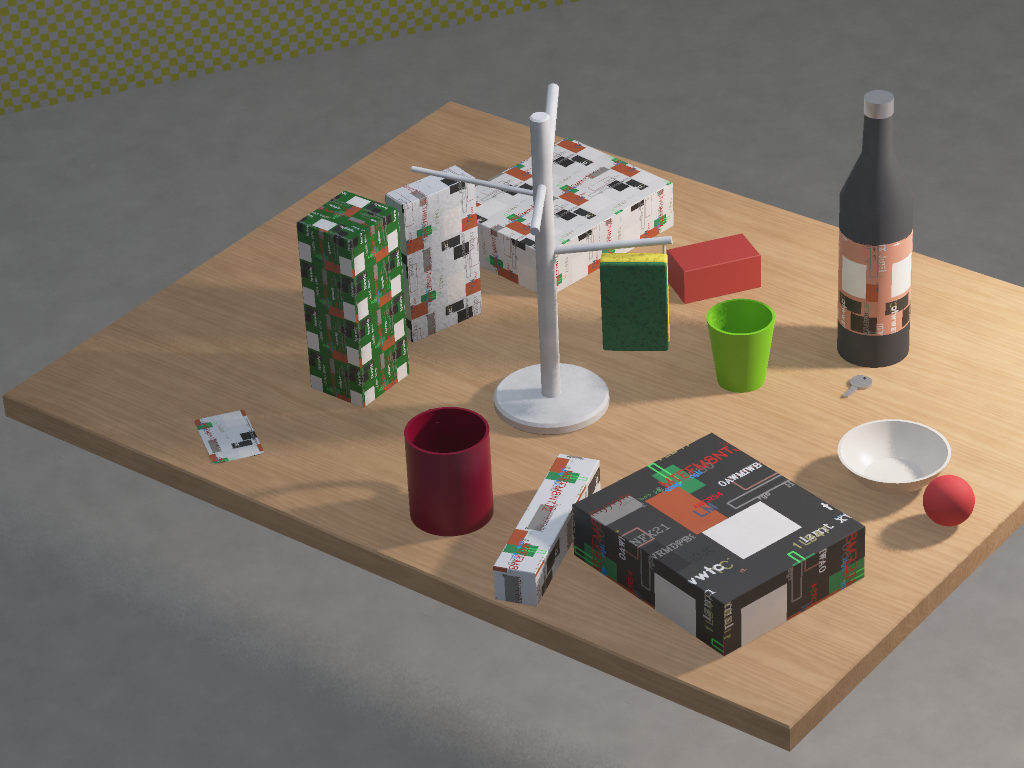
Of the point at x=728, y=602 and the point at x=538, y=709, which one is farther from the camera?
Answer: point at x=538, y=709
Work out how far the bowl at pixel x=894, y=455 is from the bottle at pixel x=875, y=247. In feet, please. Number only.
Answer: 0.7
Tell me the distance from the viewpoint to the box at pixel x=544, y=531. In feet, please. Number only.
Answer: 10.2
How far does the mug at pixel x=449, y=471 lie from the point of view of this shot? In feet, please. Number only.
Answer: 10.3
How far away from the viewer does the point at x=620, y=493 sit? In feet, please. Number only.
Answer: 10.3
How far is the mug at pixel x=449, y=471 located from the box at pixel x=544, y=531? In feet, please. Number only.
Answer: 0.4
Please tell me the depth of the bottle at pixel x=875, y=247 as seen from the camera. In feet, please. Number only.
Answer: 10.9
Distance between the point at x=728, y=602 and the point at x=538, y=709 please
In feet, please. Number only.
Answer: 4.3
